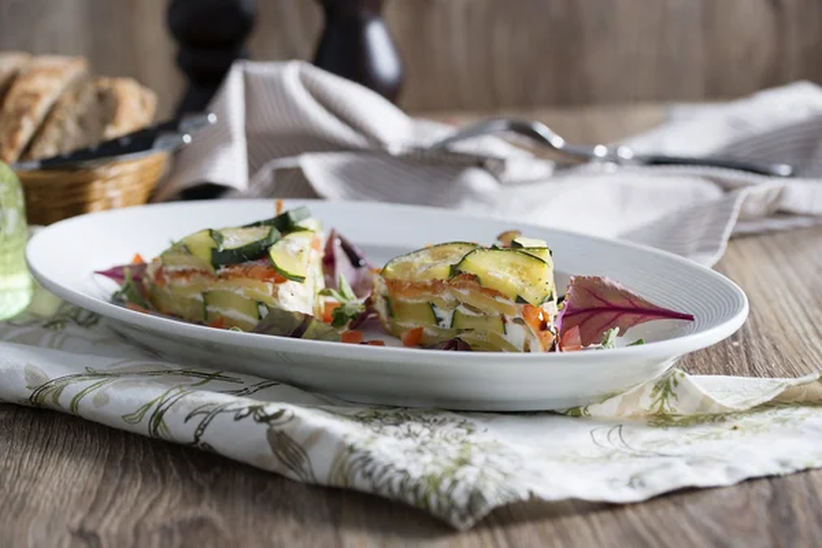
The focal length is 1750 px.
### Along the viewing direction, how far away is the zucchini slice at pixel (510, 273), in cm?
approx. 75.1 centimetres

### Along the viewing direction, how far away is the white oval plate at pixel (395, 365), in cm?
approx. 70.1 centimetres

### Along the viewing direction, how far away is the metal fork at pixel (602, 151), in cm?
approx. 108.0 centimetres

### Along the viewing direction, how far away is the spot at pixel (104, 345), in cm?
approx. 79.7 centimetres

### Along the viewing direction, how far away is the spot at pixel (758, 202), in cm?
approx. 101.0 centimetres

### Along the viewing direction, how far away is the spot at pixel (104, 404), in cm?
approx. 71.8 centimetres

